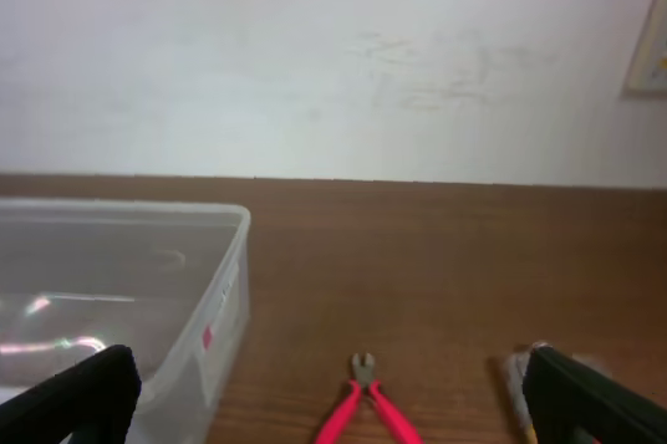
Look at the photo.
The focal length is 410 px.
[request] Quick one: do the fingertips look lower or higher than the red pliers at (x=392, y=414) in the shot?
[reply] In the shot, the fingertips appear higher than the red pliers at (x=392, y=414).
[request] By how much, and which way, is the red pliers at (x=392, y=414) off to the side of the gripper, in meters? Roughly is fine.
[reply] Something like 0.04 m right.
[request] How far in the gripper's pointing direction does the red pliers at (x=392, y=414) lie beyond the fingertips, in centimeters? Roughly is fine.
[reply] About 11 cm.
